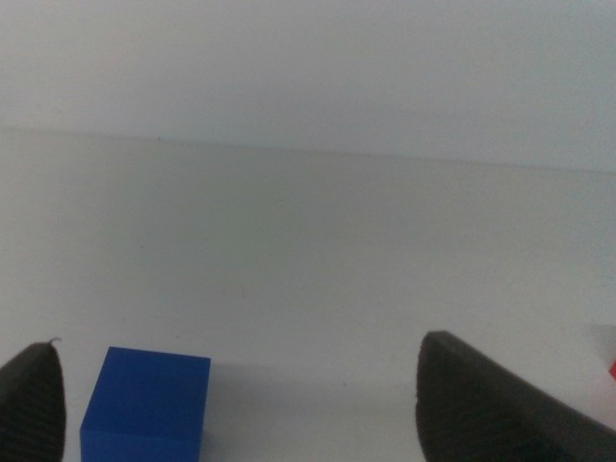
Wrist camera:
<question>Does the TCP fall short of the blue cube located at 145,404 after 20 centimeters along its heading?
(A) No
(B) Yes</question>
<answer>(A) No</answer>
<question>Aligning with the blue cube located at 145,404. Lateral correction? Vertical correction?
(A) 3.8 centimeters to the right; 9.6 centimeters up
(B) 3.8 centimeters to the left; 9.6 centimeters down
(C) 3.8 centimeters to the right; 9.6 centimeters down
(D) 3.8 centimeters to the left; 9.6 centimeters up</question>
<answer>(B) 3.8 centimeters to the left; 9.6 centimeters down</answer>
